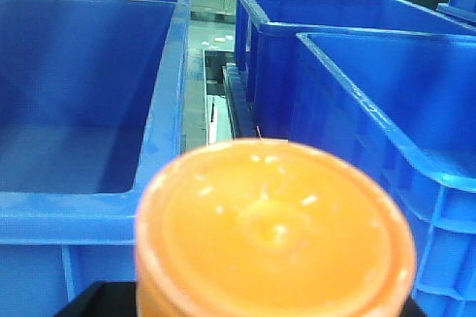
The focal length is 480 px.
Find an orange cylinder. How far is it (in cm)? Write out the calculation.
Position in the image: (273, 243)
Endpoints: (137, 283), (412, 283)
Span in pixels = 412 - 137 = 275 px
Real span ≈ 4.4 cm
Distance = focal length × real span / span in pixels = 480 × 4.4 / 275 = 7.7 cm
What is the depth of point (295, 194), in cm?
8.7
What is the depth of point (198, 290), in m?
0.071
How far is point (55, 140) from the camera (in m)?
0.614
